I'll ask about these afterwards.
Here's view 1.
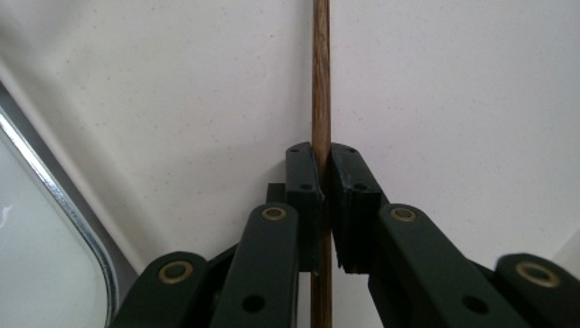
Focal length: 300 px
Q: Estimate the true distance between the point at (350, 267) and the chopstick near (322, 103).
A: ~5.6 centimetres
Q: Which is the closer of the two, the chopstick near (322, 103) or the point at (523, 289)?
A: It looks like the point at (523, 289) is nearer.
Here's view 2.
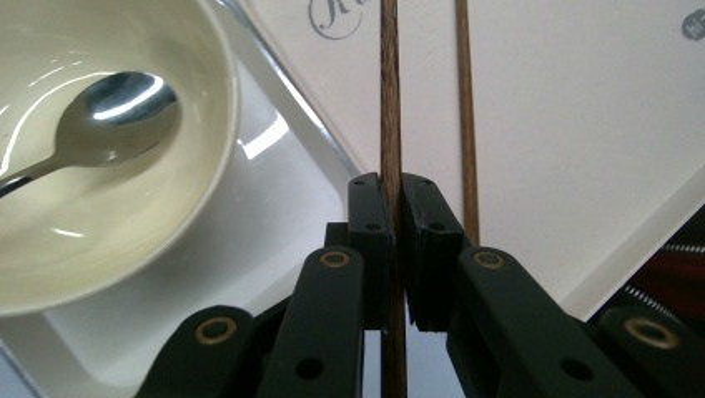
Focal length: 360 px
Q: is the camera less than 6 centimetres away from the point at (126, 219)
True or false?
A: False
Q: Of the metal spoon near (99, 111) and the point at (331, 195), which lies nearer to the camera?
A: It's the metal spoon near (99, 111).
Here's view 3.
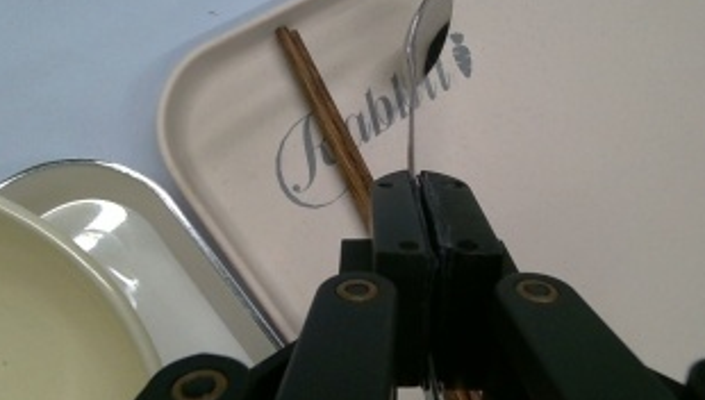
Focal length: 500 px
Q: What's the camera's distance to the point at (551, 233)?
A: It's 20.4 centimetres away.
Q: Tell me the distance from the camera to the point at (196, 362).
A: Depth: 6.4 centimetres.
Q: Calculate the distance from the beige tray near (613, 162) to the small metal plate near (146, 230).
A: The distance is about 19.7 centimetres.
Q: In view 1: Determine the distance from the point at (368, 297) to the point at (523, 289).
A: About 7.3 centimetres apart.
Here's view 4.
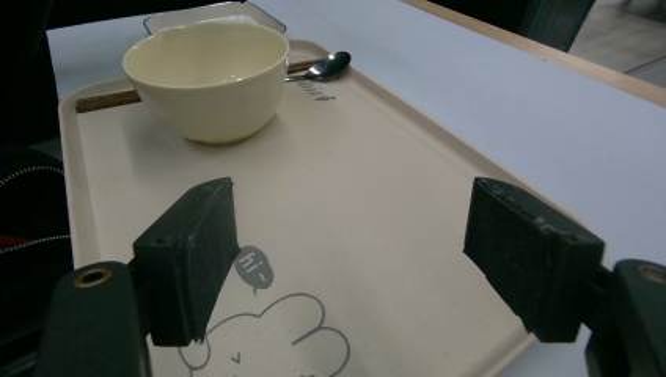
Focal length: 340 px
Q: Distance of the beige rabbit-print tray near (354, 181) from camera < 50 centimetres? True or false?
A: True
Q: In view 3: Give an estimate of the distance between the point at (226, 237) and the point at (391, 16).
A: It comes to 11.1 centimetres.
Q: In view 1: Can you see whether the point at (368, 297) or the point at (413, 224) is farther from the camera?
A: The point at (368, 297) is deeper.
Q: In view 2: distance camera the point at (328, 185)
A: Somewhere near 18.2 centimetres.
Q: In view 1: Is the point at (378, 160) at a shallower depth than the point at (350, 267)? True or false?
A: False
